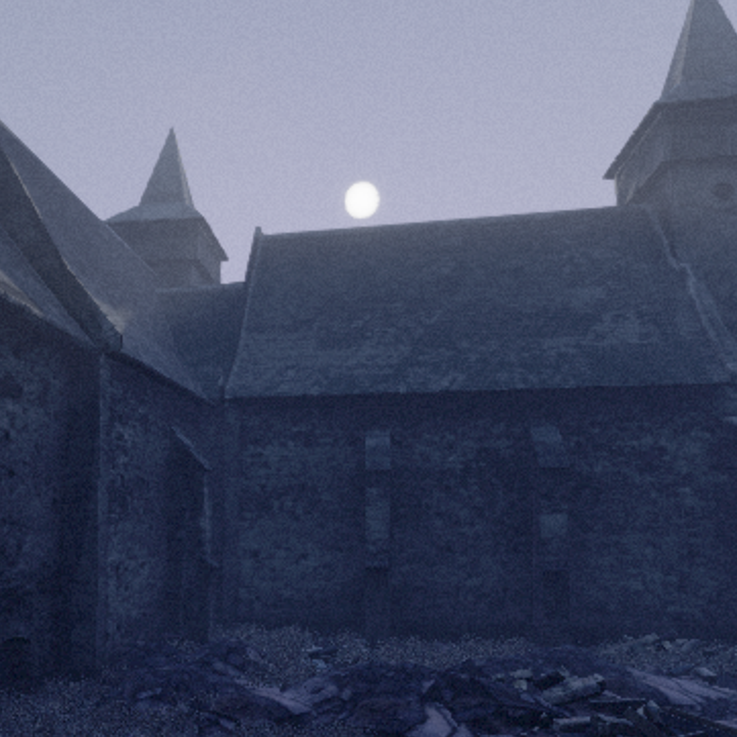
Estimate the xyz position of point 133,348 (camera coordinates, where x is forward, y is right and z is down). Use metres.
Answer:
(14.31, -5.31, -0.46)

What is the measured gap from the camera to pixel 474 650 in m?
15.7

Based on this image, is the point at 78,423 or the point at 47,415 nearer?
the point at 47,415

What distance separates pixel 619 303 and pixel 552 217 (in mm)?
4282

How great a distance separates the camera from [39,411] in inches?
446

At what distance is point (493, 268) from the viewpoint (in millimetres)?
21896

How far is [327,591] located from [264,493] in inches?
130

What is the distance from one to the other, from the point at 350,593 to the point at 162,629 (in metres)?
5.27

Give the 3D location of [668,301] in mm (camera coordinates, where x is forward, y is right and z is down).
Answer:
(20482, 8111, -1642)

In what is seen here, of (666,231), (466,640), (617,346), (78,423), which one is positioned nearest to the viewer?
(78,423)

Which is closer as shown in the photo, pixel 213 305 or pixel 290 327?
pixel 290 327

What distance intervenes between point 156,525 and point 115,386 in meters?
3.93

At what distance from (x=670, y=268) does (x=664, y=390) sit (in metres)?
4.60

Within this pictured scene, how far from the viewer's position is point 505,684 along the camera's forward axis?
11.3 m

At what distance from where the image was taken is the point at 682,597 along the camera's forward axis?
17.3 metres

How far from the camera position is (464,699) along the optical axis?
1092cm

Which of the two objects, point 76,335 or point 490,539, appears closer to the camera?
point 76,335

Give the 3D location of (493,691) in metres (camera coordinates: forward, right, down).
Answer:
(10.97, 2.11, 5.53)

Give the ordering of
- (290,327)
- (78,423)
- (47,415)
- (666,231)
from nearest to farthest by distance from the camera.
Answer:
1. (47,415)
2. (78,423)
3. (290,327)
4. (666,231)

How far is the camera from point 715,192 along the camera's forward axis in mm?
21942

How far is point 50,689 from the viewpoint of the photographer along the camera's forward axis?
35.0 ft

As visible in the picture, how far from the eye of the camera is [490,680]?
11505 mm

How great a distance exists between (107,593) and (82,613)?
66 centimetres
